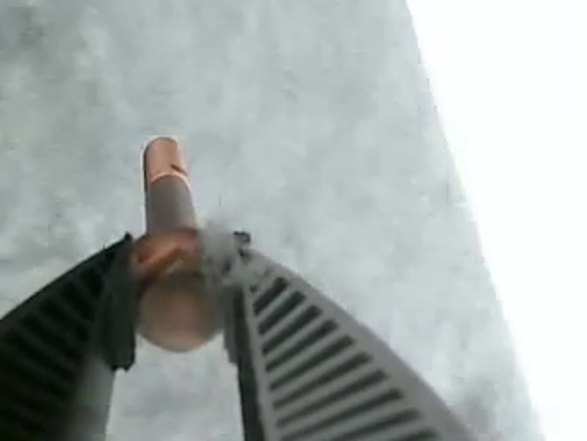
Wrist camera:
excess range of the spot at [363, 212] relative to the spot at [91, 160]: 14.9 cm
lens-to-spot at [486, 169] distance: 45.9 cm
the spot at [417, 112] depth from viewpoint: 47.7 cm
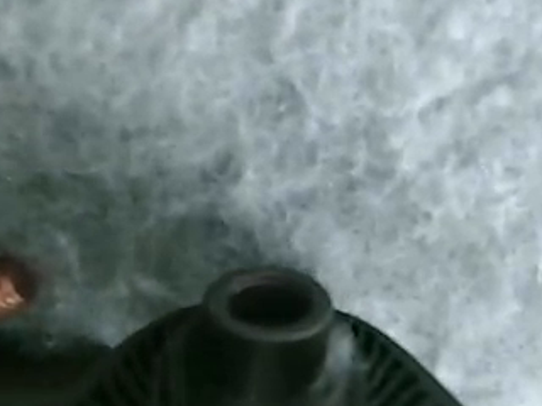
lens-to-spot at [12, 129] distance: 12.2 cm
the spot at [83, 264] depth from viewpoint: 13.0 cm
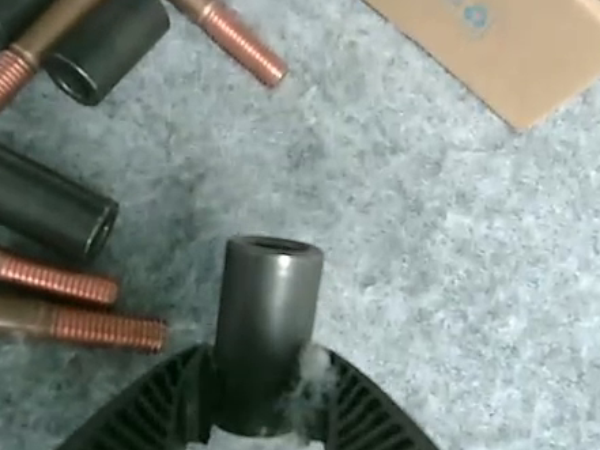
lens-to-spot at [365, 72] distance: 19.9 cm
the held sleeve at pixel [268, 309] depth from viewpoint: 11.1 cm
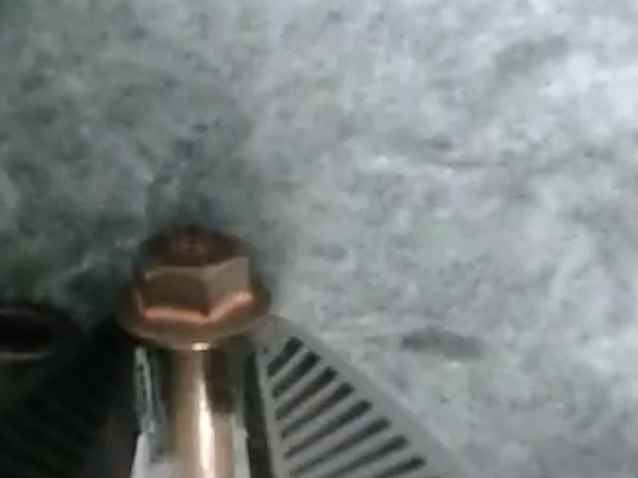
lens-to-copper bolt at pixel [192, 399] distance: 11.3 cm
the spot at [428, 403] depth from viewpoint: 12.9 cm
